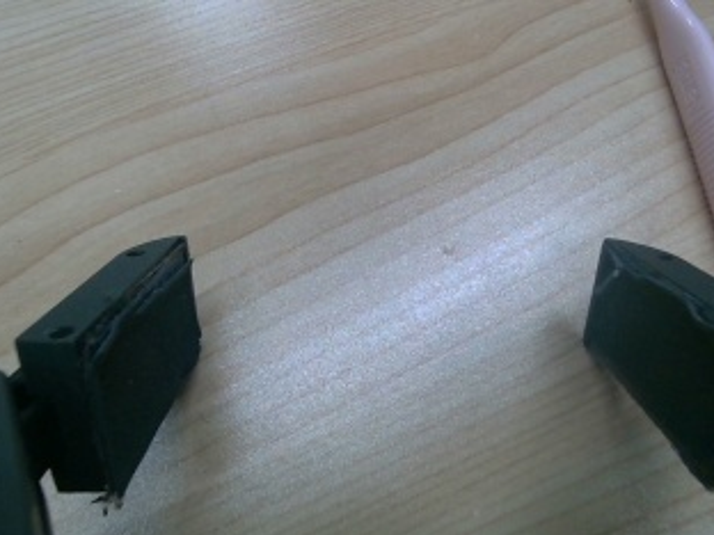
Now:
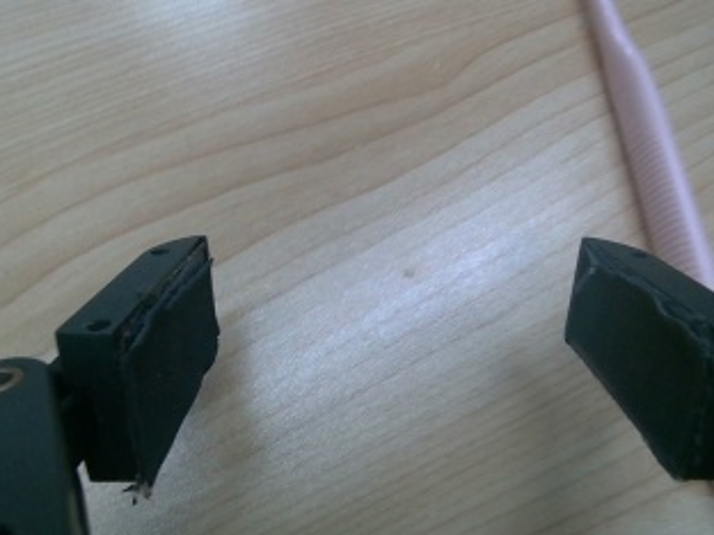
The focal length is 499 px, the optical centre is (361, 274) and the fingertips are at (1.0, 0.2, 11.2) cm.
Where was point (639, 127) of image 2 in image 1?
[701, 100]
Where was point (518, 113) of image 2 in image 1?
[565, 85]
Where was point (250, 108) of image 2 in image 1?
[278, 78]
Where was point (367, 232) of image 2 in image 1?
[402, 206]
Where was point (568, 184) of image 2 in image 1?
[621, 159]
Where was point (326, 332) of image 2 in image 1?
[357, 311]
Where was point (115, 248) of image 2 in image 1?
[133, 218]
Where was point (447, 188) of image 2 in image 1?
[490, 162]
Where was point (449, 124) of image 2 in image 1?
[491, 96]
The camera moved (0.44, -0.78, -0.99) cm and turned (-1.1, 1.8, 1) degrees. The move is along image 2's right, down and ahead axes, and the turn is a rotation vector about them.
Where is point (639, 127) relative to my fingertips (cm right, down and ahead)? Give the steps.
Same point in image 1: (701, 100)
Lens distortion: small
Corrected for the turn = (701, 100) rotated by (1.1, -1.8, -1) degrees = (678, 87)
Parallax in y = 87 - 127 = -40 px
Pixels from centre = 87 - 274 = -187 px
Depth = (focal length * move down - pixels from centre * move ahead) / parallax = (499 * (-0.78) - (-187) * (-0.99)) / (-40) = (-389.22 - 185.13) / (-40) = -574.35 / (-40) = 14.4 cm
Right of the camera ≈ 8.2 cm
Down from the camera ≈ -4.3 cm
From the fingertips = (right, down, depth) - fingertips = (8.2, -4.3, 14.4) - (1.0, 0.2, 11.2) = (7.2, -4.5, 3.2) cm
Is that point where the fingertips would close? no
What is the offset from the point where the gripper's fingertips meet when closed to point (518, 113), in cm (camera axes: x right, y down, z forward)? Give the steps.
Same point in image 1: (565, 85)
Lens distortion: small
Corrected for the turn = (565, 85) rotated by (1.1, -1.8, -1) degrees = (545, 73)
Parallax in y = 73 - 113 = -40 px
Pixels from centre = 73 - 274 = -201 px
Depth = (focal length * move down - pixels from centre * move ahead) / parallax = (499 * (-0.78) - (-201) * (-0.99)) / (-40) = (-389.22 - 198.99) / (-40) = -588.21 / (-40) = 14.7 cm
Right of the camera = (x - centre x) * depth / focal length = (518 - 361) * 14.7 / 499 = 4.6 cm
Down from the camera = (y - centre y) * depth / focal length = (113 - 274) * 14.7 / 499 = -4.7 cm
From the fingertips = (right, down, depth) - fingertips = (4.6, -4.7, 14.7) - (1.0, 0.2, 11.2) = (3.6, -4.9, 3.5) cm
Is that point where the fingertips would close? no
